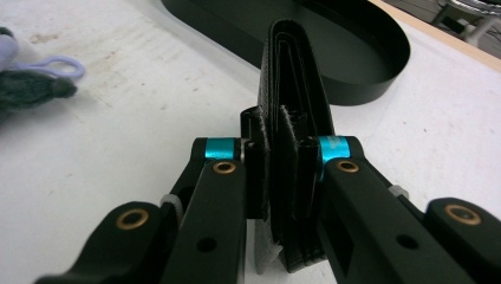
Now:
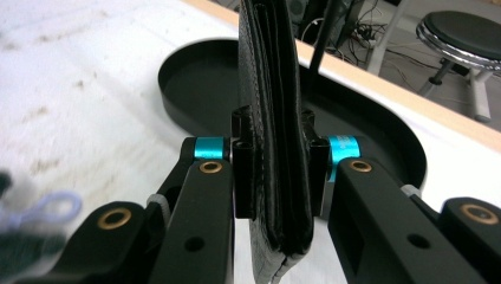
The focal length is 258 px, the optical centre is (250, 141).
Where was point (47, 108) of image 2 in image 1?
out of view
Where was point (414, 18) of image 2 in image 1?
out of view
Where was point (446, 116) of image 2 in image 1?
[433, 32]
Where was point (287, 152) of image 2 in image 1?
moved
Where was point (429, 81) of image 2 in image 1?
hidden
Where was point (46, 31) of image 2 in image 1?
out of view
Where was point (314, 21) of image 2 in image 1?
out of view
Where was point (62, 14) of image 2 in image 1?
out of view
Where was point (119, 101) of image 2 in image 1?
out of view
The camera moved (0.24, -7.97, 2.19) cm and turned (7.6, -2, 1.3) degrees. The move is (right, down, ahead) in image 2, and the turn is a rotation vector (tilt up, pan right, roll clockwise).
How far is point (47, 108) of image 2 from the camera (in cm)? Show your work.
In image 1: out of view, so can't triangulate
Depth by eye ≈ 27.0 cm
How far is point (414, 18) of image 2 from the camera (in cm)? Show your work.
In image 1: out of view, so can't triangulate
Depth by eye ≈ 174.4 cm
